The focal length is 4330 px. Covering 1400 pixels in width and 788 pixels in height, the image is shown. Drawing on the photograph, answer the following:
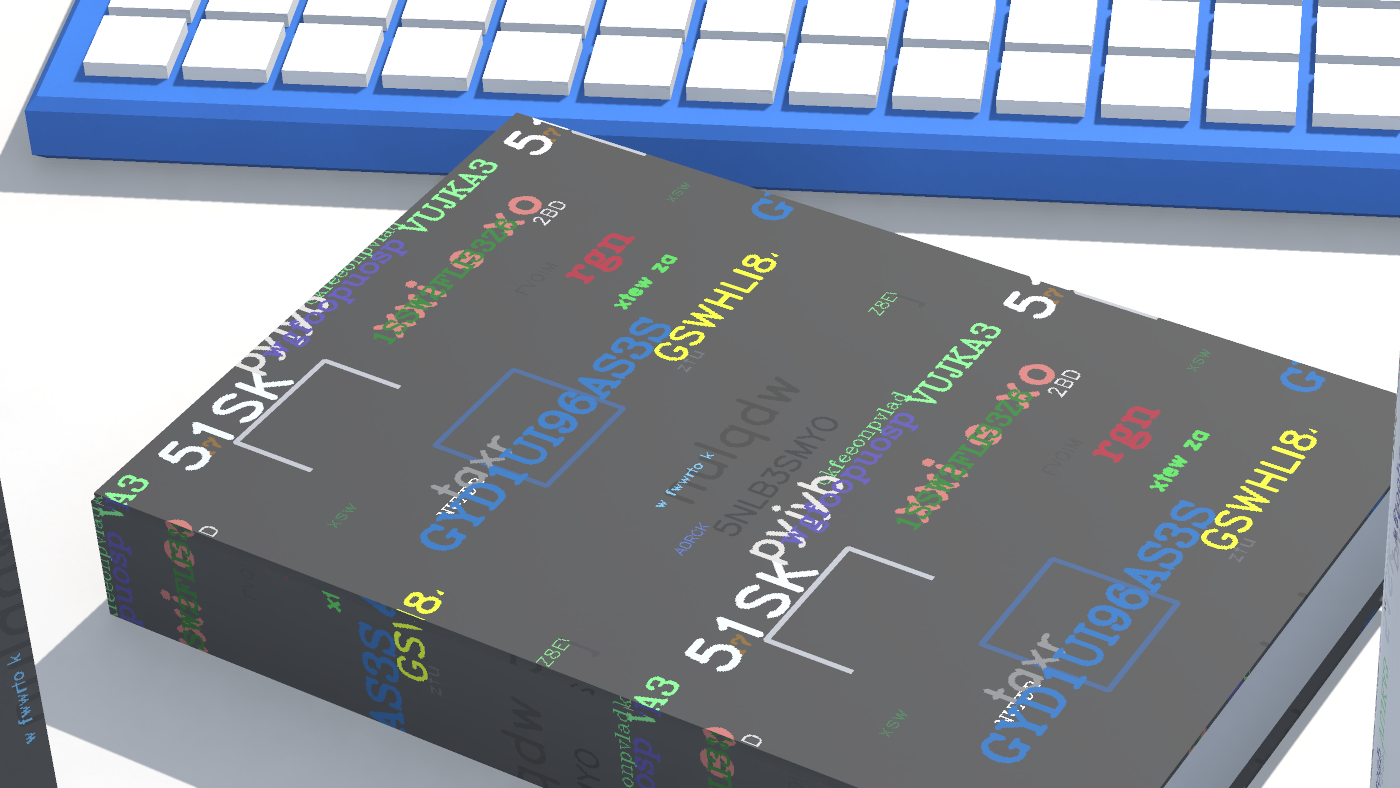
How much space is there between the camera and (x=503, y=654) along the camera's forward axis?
2.167 feet

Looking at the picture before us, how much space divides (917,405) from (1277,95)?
4.70 inches

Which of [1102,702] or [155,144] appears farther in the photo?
[155,144]

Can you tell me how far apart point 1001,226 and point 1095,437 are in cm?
9.7

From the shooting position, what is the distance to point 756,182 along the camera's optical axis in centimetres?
79.3

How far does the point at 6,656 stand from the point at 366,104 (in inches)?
12.00

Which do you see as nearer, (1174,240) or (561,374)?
(561,374)

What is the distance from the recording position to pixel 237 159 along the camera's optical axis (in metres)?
0.806

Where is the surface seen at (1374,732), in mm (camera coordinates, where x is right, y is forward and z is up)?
(88, 566, -44)

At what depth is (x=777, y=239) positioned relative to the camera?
741 mm

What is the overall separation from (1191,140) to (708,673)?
0.175 m

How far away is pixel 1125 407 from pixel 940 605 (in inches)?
2.25

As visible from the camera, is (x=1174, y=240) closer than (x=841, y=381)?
No

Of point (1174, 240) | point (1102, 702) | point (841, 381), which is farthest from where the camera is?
point (1174, 240)

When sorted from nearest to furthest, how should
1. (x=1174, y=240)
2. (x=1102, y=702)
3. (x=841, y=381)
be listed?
(x=1102, y=702) < (x=841, y=381) < (x=1174, y=240)

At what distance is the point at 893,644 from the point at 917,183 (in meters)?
0.152

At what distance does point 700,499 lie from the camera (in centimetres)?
68.7

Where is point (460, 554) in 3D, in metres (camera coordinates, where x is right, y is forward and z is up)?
(-0.038, 0.678, -0.025)

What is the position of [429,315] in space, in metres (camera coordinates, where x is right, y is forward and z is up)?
(-0.046, 0.728, 0.013)

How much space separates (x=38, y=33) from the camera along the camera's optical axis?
84.9 centimetres

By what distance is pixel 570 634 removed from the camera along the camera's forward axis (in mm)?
662

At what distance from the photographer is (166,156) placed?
80.8 centimetres

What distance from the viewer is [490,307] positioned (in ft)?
2.393
